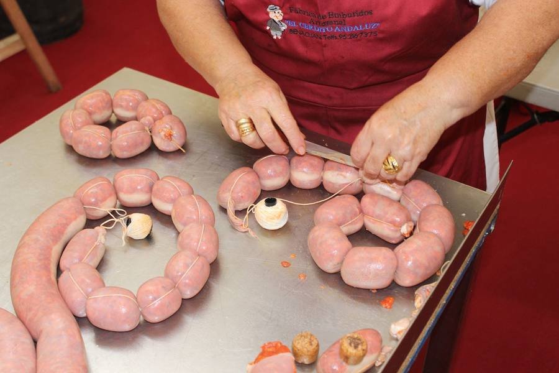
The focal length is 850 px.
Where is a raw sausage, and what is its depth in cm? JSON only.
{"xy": [369, 267], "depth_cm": 103.8}
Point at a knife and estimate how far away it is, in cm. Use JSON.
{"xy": [327, 148], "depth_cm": 122.0}
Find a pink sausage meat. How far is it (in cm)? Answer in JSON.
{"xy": [418, 258], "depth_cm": 104.0}
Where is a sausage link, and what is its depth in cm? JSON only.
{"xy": [79, 286], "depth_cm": 103.6}
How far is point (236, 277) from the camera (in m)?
1.082
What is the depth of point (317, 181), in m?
1.200
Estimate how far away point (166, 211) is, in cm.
117.0
